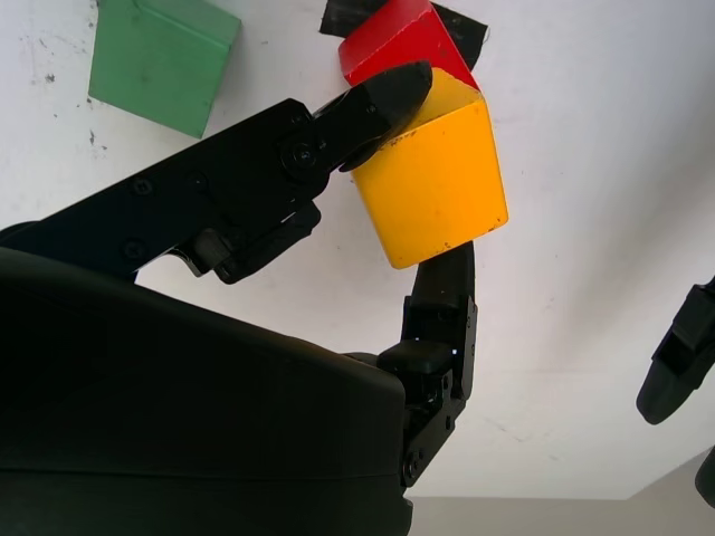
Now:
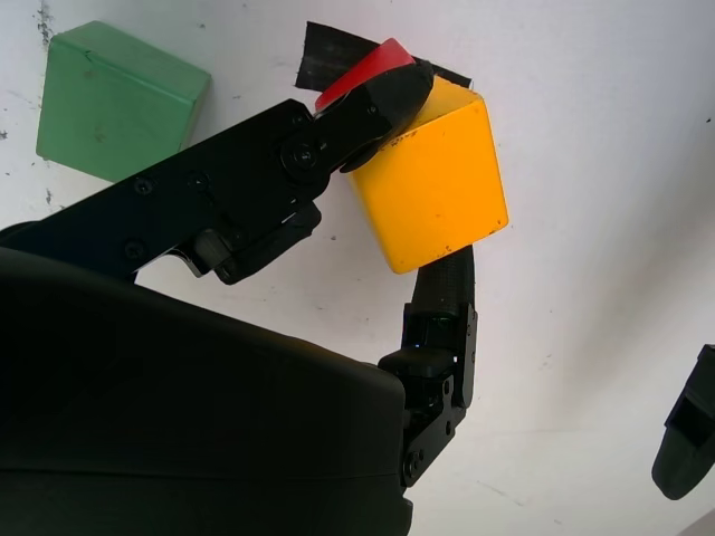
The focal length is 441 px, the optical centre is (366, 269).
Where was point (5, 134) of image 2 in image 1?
[52, 77]
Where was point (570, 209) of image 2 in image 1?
[579, 157]
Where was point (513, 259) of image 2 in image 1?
[522, 205]
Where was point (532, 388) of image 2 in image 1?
[535, 330]
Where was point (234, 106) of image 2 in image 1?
[262, 51]
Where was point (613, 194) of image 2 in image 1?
[622, 143]
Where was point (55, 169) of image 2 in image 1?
[98, 110]
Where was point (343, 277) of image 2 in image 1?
[360, 219]
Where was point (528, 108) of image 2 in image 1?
[542, 56]
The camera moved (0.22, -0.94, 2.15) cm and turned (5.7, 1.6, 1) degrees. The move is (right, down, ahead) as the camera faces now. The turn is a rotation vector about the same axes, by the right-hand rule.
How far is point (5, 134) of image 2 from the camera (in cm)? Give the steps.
Match in image 1: (52, 77)
Lens distortion: small
Corrected for the turn = (52, 77) rotated by (-5.7, -1.6, -1) degrees = (42, 129)
Shift in x = 42 − 5 = 37 px
Pixels from centre = 42 − 366 = -324 px
Depth = (focal length × move right − pixels from centre × move ahead) ÷ shift = (441 × 0.22 − (-324) × 2.15) ÷ 37 = (97.02 − (-696.6)) ÷ 37 = 793.62 ÷ 37 = 21.4 cm
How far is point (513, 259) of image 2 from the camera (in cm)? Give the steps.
Match in image 1: (522, 205)
Lens distortion: small
Corrected for the turn = (522, 205) rotated by (-5.7, -1.6, -1) degrees = (506, 247)
Shift in y = 247 − 259 = -12 px
Pixels from centre = 247 − 269 = -22 px
Depth = (focal length × move down − pixels from centre × move ahead) ÷ shift = (441 × (-0.94) − (-22) × 2.15) ÷ (-12) = (-414.54 − (-47.3)) ÷ (-12) = -367.24 ÷ (-12) = 30.6 cm
